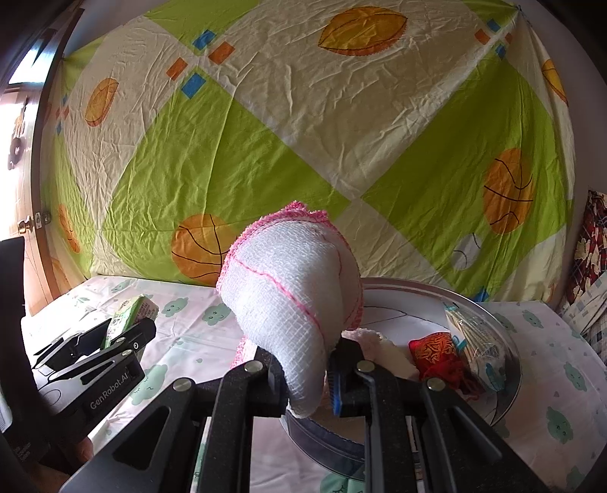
Which of the pink-edged white cloth located at (292,296) or point (265,245) is the shorter distance from the camera? Tell me briefly. -> I'd say the pink-edged white cloth located at (292,296).
Estimate the camera's range to point (481,132). Tell me briefly. -> Its depth is about 26.3cm.
depth of point (258,261)
Tell me briefly. -> Its depth is about 11.5cm.
